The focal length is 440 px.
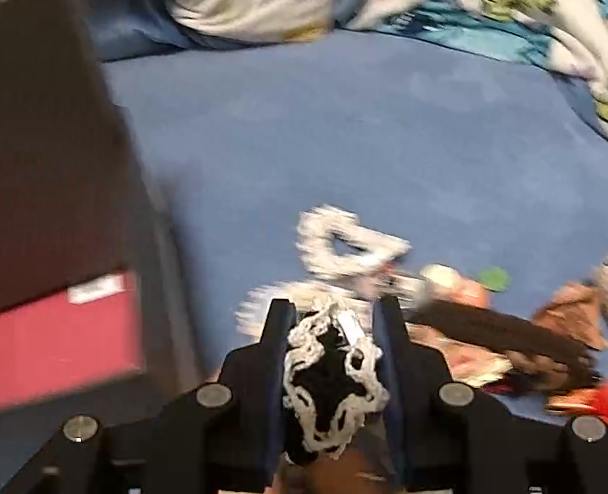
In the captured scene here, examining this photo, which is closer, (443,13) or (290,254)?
(290,254)

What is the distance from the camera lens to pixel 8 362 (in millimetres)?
279

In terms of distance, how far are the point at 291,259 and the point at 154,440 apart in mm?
266

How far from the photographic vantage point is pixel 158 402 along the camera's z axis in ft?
0.539

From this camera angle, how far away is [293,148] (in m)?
0.424

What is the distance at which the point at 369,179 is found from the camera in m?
0.385

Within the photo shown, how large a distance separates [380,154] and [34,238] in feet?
1.017

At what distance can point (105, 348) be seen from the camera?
28.8cm

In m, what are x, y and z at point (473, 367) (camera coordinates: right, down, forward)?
(0.087, 0.065, 0.213)

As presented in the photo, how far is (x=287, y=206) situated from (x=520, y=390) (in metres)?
0.234

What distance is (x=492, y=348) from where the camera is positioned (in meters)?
0.232

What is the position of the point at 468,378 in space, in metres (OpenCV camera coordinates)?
(0.083, 0.070, 0.209)

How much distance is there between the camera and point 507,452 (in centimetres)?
6.2

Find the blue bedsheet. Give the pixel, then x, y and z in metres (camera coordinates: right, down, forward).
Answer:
(382, 148), at (0.076, -0.095, 0.413)

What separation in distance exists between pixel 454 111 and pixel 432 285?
24.3cm

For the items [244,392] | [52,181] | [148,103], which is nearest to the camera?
[244,392]

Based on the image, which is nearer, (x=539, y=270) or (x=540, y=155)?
(x=539, y=270)

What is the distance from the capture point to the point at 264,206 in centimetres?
37.4
